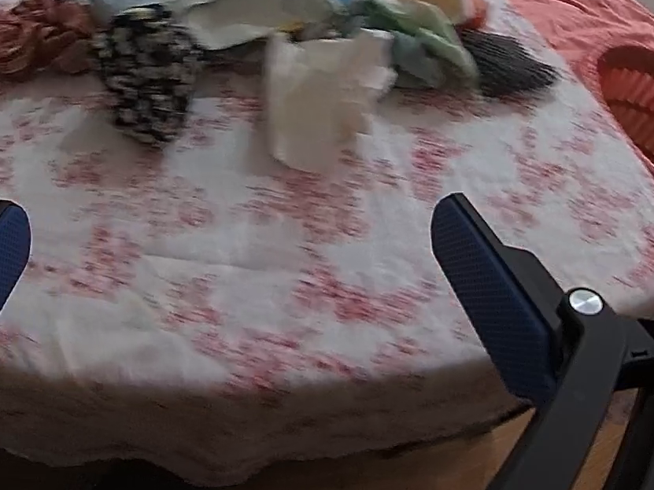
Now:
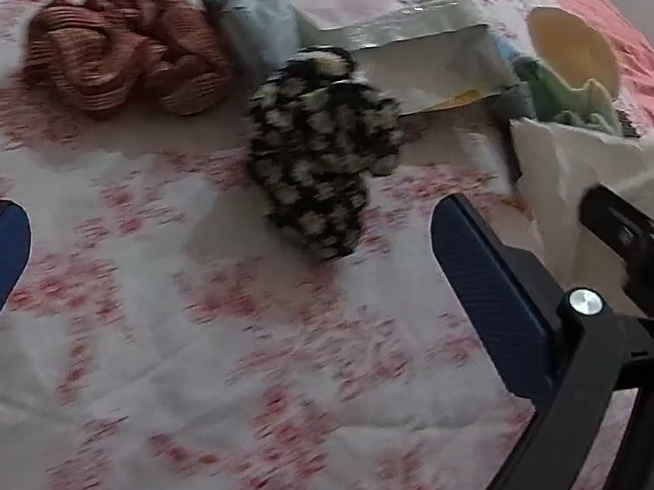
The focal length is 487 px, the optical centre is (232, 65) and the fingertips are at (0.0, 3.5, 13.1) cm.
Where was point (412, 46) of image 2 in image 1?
out of view
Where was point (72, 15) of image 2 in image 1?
out of view
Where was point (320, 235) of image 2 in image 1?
[133, 123]
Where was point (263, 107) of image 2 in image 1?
[96, 48]
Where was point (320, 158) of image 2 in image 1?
[128, 72]
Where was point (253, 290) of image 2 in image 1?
[100, 168]
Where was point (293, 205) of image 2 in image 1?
[116, 106]
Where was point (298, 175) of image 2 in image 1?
[114, 84]
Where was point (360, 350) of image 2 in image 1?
[170, 205]
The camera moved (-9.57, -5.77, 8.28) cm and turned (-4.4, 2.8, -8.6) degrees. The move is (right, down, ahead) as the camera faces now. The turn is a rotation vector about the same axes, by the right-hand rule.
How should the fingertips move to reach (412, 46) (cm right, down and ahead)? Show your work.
Match in image 1: out of view, so can't triangulate
Estimated depth ≈ 23.5 cm
Right of the camera ≈ 9.2 cm
Down from the camera ≈ -1.0 cm
From the fingertips = (right, down, depth) - fingertips = (9.2, -1.0, 23.5) - (0.0, 3.5, 13.1) = (9.2, -4.5, 10.4) cm
Would the fingertips close on that exact spot? no
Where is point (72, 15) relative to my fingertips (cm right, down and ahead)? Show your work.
Match in image 1: out of view, so can't triangulate
Estimated depth ≈ 21.1 cm
Right of the camera ≈ -7.3 cm
Down from the camera ≈ -2.3 cm
From the fingertips = (right, down, depth) - fingertips = (-7.3, -2.3, 21.1) - (0.0, 3.5, 13.1) = (-7.3, -5.8, 8.0) cm
Would the fingertips close on that exact spot? no
